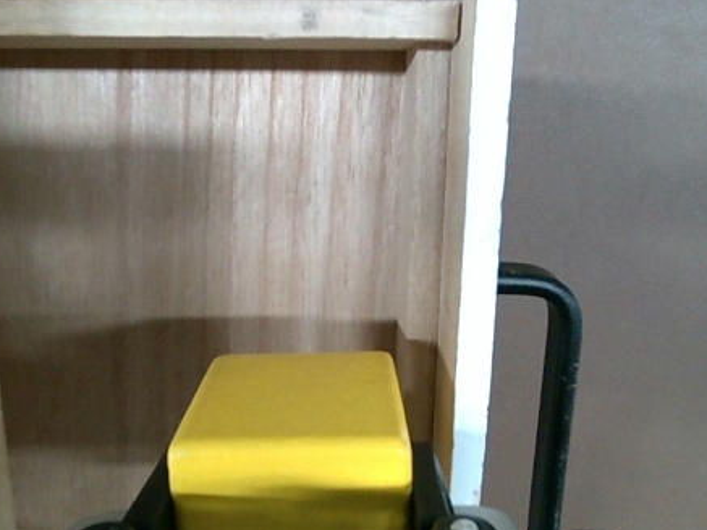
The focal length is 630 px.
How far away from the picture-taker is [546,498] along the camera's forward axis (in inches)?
7.97

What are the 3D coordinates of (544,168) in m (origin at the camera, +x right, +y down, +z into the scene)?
(0.100, -0.051, 0.330)

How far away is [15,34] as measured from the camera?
0.507 feet

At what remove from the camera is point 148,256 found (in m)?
0.192

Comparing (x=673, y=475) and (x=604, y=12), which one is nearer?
(x=604, y=12)

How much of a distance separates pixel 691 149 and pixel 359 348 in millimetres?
228

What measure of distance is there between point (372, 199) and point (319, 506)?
0.094 meters

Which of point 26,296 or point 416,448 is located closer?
point 416,448

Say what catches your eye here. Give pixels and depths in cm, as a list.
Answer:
- open drawer [198,204]: 18.7 cm
- yellow block [292,477]: 12.6 cm
- black handle [554,404]: 19.6 cm
- brown table [691,176]: 32.8 cm

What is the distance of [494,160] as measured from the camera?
6.04 inches

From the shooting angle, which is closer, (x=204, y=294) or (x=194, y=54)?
(x=194, y=54)

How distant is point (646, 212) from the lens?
33.4 centimetres

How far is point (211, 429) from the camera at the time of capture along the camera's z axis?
132 millimetres

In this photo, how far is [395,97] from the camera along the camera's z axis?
0.184m

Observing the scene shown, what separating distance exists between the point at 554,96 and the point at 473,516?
254 mm

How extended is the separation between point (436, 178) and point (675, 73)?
0.210m

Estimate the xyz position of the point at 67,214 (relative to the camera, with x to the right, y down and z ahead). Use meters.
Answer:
(-0.087, -0.015, 0.187)

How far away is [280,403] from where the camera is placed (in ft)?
0.468
